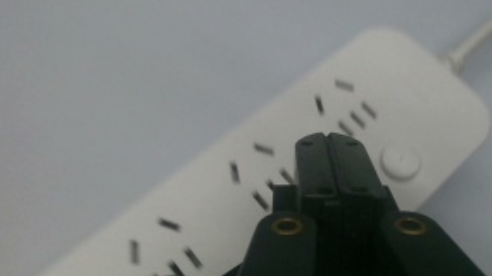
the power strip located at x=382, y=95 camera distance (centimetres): 14.8
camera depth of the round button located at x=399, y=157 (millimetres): 137
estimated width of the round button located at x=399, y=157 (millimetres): 15
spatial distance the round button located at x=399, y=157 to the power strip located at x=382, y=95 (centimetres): 2.6
